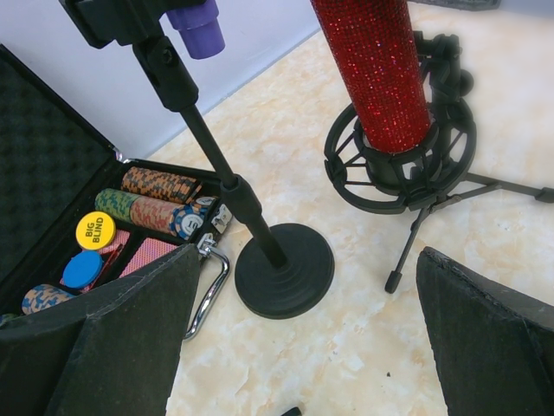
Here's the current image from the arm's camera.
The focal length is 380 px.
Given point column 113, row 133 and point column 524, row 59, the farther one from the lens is point column 113, row 133.
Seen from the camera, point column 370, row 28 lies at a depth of 0.166m.
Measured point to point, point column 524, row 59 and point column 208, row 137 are 0.480m apart.
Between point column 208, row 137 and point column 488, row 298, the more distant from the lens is point column 208, row 137.
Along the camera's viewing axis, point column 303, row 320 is 0.370m out.
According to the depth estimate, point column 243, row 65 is 0.690m from the camera.
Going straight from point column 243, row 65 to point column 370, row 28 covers 0.563m.
